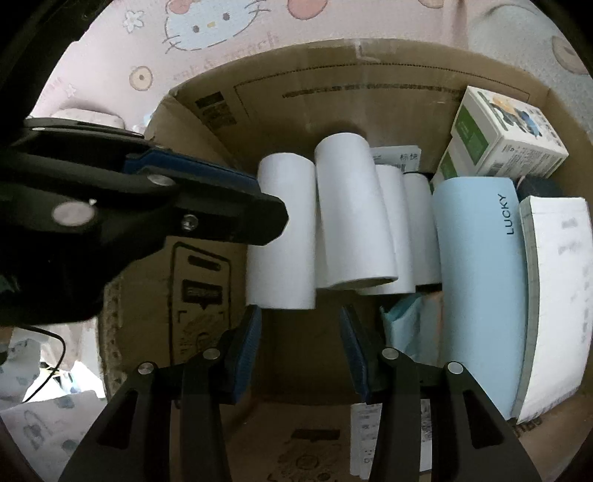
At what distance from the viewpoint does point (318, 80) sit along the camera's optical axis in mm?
108

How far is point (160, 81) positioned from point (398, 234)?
0.456 m

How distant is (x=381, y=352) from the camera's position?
0.259 ft

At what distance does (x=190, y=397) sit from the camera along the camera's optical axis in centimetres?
5.5

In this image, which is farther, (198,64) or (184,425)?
(198,64)

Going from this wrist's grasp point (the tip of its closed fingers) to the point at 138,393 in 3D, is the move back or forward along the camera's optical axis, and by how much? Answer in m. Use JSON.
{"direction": "back", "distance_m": 0.077}

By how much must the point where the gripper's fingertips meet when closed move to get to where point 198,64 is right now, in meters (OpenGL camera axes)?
(-0.164, 0.341, -0.127)

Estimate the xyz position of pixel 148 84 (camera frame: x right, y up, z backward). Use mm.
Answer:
(-282, 313, -277)

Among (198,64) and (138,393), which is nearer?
(138,393)

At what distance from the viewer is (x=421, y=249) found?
0.502 ft

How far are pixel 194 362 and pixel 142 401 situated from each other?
2.7 centimetres

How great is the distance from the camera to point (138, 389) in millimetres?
54

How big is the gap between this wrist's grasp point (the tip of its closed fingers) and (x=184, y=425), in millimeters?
92

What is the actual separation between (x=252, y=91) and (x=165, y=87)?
33.7 cm

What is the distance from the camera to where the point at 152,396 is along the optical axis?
0.175ft

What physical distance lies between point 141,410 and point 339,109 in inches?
7.21

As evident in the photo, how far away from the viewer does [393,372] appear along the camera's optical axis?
0.067 meters

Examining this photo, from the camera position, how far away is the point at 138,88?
27.9cm

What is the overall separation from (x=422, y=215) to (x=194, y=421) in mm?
191

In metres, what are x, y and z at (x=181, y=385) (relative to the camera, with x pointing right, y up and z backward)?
(-0.042, -0.050, -0.065)

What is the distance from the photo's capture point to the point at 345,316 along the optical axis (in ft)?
0.357

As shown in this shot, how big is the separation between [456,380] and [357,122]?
159 millimetres

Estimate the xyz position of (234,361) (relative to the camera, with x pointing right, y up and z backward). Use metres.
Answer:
(-0.024, -0.042, -0.076)
